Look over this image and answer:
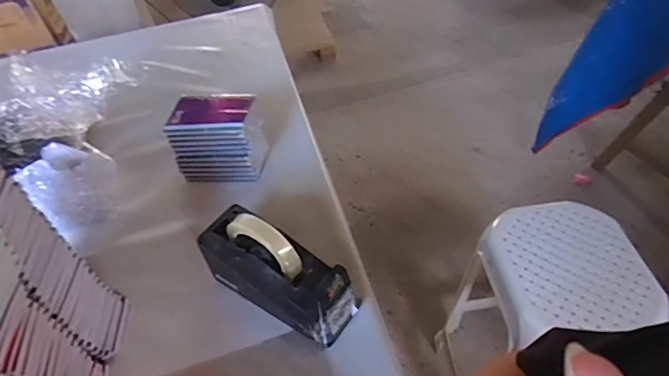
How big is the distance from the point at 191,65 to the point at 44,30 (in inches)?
42.04

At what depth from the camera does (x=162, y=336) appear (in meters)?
0.640

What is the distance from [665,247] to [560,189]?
15.35 inches

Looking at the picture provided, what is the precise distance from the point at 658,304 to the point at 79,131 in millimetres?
1004

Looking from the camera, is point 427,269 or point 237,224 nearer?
point 237,224

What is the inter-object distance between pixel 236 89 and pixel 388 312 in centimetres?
86.2

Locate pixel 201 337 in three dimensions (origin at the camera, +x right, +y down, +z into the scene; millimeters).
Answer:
(-173, 194, 638)

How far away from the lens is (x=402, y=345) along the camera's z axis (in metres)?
1.449

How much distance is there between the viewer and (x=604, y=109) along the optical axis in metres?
1.741

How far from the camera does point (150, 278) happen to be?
69.6 centimetres

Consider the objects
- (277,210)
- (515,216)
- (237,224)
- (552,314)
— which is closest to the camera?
(237,224)

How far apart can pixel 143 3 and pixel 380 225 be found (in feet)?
3.927

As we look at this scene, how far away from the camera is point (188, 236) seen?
2.429 ft

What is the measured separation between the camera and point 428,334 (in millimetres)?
1426

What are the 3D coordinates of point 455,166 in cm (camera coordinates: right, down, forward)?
(46.0, -8.2, 186.2)

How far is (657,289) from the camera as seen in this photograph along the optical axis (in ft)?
2.802

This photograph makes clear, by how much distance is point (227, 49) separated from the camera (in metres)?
1.121

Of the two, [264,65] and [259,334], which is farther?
[264,65]

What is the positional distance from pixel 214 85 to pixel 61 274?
0.585m

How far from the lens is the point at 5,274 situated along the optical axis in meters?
0.444

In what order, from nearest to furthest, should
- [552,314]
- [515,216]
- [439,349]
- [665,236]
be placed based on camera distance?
1. [552,314]
2. [515,216]
3. [439,349]
4. [665,236]

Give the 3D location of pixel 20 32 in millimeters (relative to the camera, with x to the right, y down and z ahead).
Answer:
(-1129, -561, 1767)

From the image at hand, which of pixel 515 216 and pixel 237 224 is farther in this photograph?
pixel 515 216
